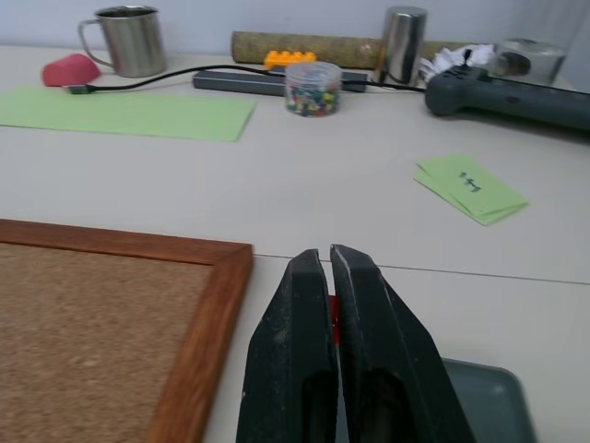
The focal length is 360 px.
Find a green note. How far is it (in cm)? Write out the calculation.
Position in the image: (455, 177)
Endpoints: (429, 159), (509, 214)
Span in pixels = √((509 - 429)² + (214 - 159)²) = 97 px
Actual span ≈ 8.3 cm
Distance = focal length × actual span / span in pixels = 360 × 8.3 / 97 = 30.8 cm
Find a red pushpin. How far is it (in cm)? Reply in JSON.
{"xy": [72, 69], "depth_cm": 42.7}
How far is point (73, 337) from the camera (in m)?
0.17
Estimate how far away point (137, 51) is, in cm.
44.9
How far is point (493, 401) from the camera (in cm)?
15.4
